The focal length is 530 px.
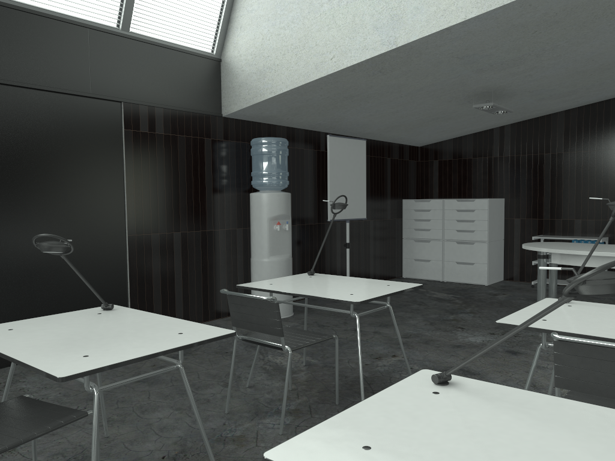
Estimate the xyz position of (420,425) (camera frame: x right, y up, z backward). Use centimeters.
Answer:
(26, -44, -121)

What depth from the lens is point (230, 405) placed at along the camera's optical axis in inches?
120

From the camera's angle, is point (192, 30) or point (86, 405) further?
point (192, 30)

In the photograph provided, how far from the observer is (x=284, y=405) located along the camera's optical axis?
2.67m

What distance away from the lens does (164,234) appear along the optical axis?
471 centimetres

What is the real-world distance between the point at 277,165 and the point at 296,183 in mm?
917

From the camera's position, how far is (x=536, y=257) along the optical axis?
7.26 meters

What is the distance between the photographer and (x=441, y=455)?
1.07 meters

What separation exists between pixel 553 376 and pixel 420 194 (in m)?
5.87

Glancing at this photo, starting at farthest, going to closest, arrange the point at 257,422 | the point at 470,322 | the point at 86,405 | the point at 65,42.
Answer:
1. the point at 470,322
2. the point at 65,42
3. the point at 86,405
4. the point at 257,422

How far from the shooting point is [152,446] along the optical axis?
2553 mm

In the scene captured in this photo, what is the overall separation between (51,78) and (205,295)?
2285 mm

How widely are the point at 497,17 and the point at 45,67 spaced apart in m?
3.24

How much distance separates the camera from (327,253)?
6.56 metres

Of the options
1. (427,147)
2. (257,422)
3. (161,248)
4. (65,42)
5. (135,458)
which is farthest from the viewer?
(427,147)

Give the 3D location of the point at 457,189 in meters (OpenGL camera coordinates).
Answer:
(2.23, 0.60, -7.93)

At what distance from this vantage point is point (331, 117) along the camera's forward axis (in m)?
5.78

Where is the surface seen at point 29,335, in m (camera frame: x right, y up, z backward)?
(-1.07, -0.40, -2.05)

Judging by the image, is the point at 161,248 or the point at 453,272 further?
the point at 453,272

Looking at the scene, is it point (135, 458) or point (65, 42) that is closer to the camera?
point (135, 458)

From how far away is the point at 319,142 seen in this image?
20.9ft

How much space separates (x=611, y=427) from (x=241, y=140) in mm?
4626

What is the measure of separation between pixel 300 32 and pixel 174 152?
152 centimetres
